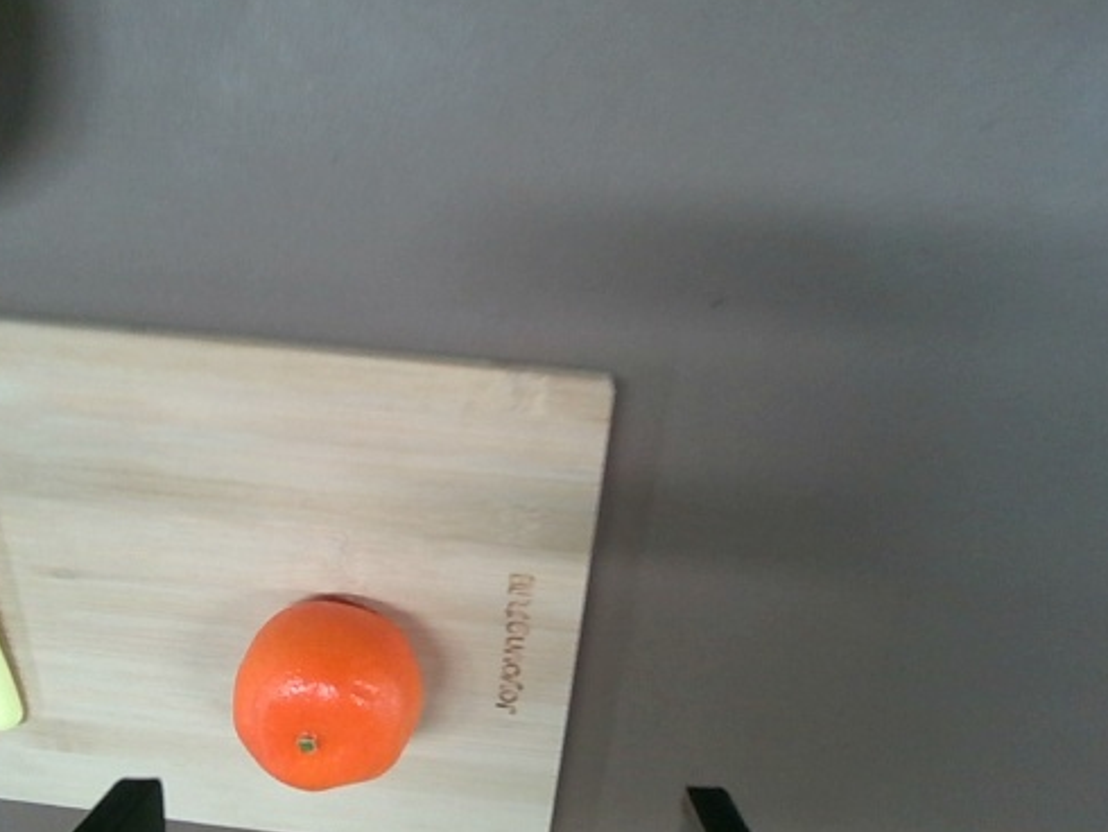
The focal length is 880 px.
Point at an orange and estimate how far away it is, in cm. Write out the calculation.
Location: (329, 679)
Edge pixels: (298, 785), (358, 605)
Apparent size = √((358 − 298)² + (785 − 605)²) = 190 px
True size ≈ 7.4 cm
Distance from the camera = focal length × true size / apparent size = 880 × 7.4 / 190 = 34.3 cm
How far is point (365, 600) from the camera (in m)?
0.38
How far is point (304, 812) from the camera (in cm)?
42.1
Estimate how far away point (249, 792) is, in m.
0.42
